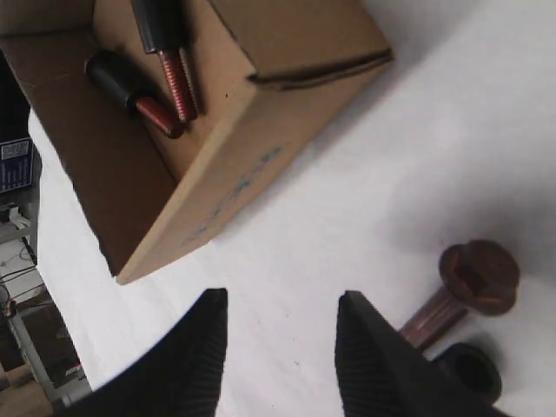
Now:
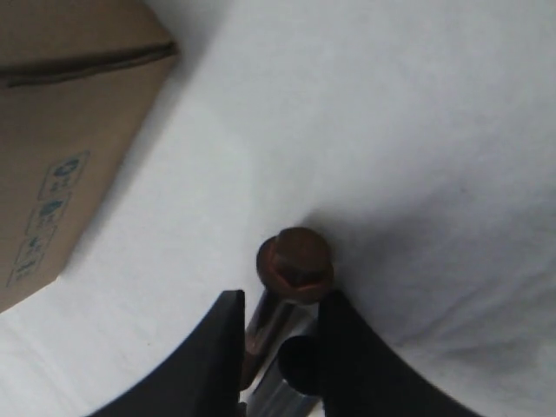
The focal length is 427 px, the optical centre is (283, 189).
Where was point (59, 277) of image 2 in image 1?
[210, 242]
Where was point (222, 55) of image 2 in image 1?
[439, 62]
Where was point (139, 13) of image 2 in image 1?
[366, 18]
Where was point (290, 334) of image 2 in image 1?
[455, 337]
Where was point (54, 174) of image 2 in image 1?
[261, 159]
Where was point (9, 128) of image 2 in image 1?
[261, 121]
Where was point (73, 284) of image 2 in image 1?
[223, 250]
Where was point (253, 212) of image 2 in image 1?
[435, 217]
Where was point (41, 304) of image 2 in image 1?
[186, 261]
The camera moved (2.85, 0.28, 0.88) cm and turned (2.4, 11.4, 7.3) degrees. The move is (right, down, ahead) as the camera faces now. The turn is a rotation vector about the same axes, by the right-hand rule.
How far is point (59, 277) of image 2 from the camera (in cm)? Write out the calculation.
Same point in image 1: (210, 242)
Lens distortion: small
Without the rotation = (210, 242) rotated by (-2.4, -11.4, -7.3) degrees = (127, 279)
Parallax in x = 127 − 59 = 68 px
Pixels from centre = 127 − 283 = -156 px
Depth = (focal length × move right − pixels from centre × move ahead) ÷ parallax = (427 × 2.85 − (-156) × 0.88) ÷ 68 = (1216.95 − (-137.28)) ÷ 68 = 1354.23 ÷ 68 = 19.9 cm
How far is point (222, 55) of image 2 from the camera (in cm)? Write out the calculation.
Same point in image 1: (439, 62)
Lens distortion: small
Without the rotation = (439, 62) rotated by (-2.4, -11.4, -7.3) degrees = (332, 74)
Parallax in x = 332 − 222 = 110 px
Pixels from centre = 332 − 283 = 49 px
Depth = (focal length × move right − pixels from centre × move ahead) ÷ parallax = (427 × 2.85 − 49 × 0.88) ÷ 110 = (1216.95 − 43.12) ÷ 110 = 1173.83 ÷ 110 = 10.7 cm
